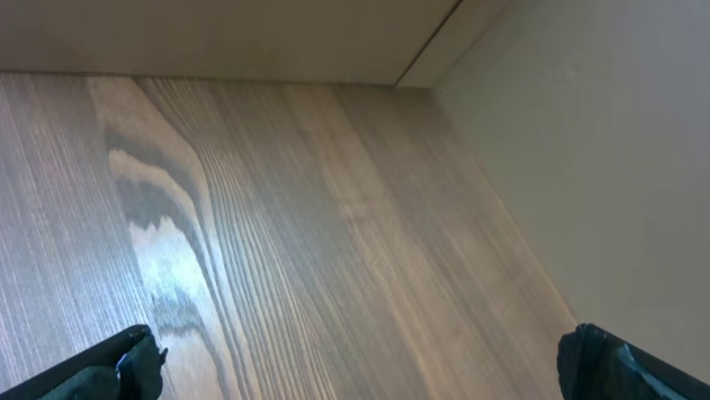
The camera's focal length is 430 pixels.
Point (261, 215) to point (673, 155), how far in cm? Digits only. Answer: 59.8
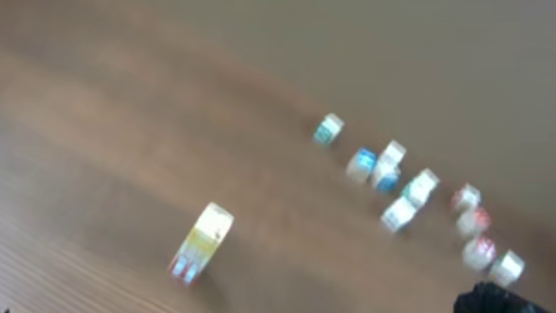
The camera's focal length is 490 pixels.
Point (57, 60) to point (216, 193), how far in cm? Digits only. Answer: 29.6
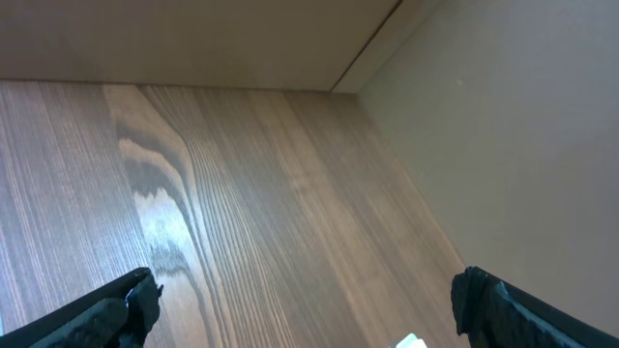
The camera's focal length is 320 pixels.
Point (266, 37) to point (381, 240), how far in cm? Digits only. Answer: 46.7
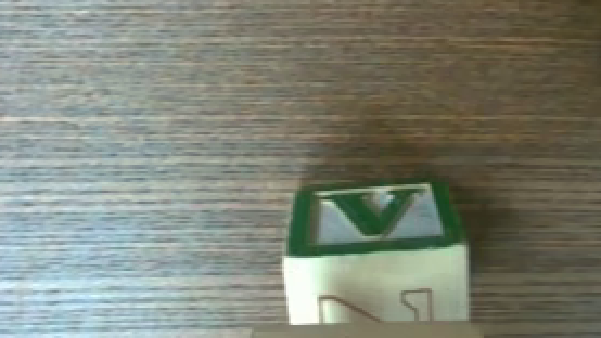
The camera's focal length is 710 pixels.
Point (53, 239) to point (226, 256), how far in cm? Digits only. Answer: 3.5
